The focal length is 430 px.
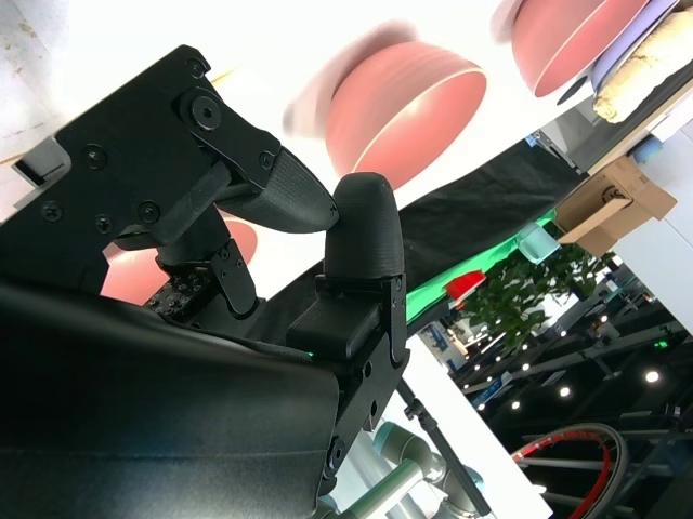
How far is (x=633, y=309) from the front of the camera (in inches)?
172.19

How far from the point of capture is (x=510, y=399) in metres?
4.79

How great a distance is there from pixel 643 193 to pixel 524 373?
3466 millimetres

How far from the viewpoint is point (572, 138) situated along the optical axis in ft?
6.11

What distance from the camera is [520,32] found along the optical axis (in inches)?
13.56

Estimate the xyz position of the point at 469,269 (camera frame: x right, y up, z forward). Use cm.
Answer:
(30.9, -2.0, 110.0)

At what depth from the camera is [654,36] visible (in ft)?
1.91

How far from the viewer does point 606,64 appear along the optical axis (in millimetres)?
583

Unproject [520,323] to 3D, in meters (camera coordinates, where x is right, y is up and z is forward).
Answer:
(1.475, -0.533, 3.671)

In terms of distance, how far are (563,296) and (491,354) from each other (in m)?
1.14

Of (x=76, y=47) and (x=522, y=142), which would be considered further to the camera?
(x=522, y=142)

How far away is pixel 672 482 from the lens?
265.4 cm

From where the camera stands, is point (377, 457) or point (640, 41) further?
point (377, 457)

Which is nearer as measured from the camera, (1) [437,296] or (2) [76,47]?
(2) [76,47]

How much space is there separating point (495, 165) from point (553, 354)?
4.41 meters

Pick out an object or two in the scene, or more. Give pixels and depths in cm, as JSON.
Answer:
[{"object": "cardboard box", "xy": [606, 199], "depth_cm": 184.8}, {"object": "leafy plant", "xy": [509, 293], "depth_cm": 361.6}]

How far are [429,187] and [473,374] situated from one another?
472.8cm

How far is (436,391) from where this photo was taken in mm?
1837
